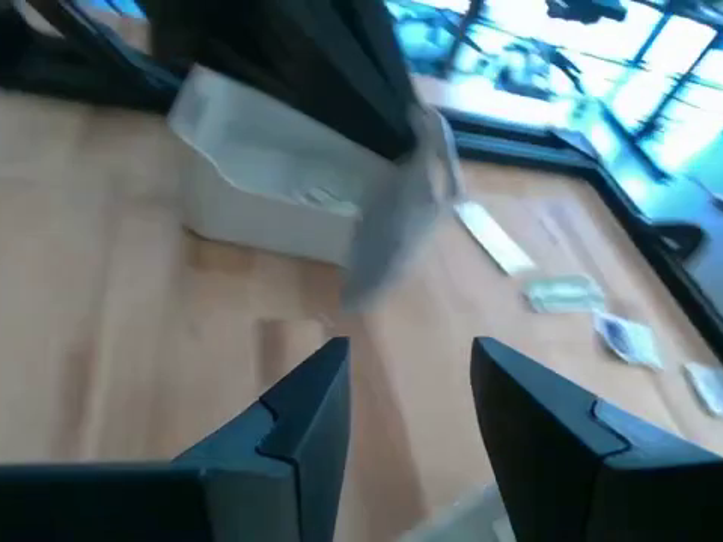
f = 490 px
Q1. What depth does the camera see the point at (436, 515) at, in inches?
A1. 10.5 inches

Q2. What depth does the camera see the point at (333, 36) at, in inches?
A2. 4.9 inches

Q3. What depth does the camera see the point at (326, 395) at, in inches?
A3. 3.0 inches

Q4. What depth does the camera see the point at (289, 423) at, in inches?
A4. 2.6 inches

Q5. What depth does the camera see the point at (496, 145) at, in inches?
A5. 21.8 inches

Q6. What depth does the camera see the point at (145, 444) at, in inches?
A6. 9.8 inches

